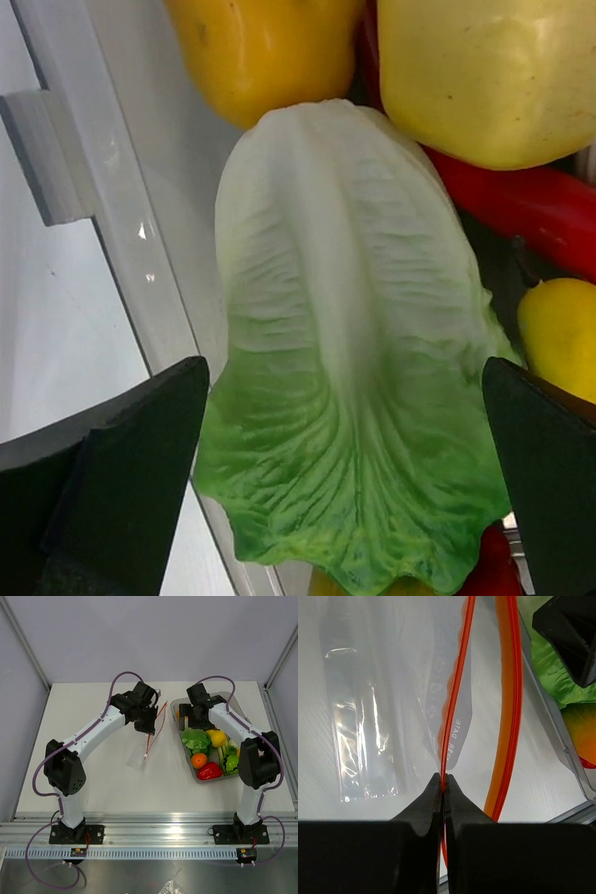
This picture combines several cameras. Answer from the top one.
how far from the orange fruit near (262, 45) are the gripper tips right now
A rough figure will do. 10 cm
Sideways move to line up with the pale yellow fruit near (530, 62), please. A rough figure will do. 5 cm right
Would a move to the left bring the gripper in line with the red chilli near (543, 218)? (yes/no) no
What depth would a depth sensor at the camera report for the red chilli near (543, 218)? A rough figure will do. 16 cm
